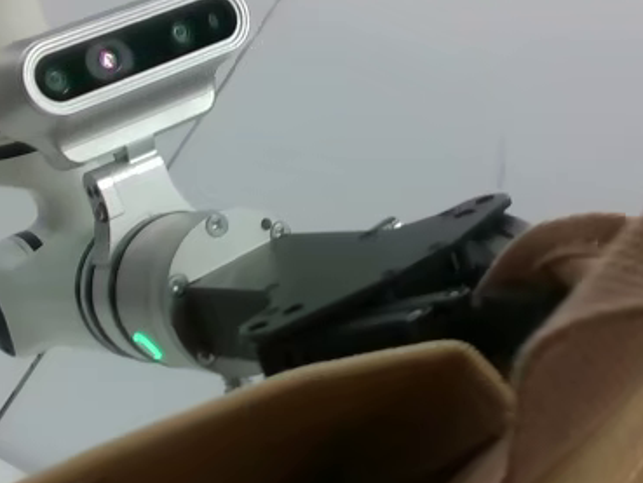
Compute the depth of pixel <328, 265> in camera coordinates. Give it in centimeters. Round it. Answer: Around 26 cm.
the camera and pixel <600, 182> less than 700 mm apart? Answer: No.
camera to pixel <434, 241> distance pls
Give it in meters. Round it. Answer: Around 0.25 m.
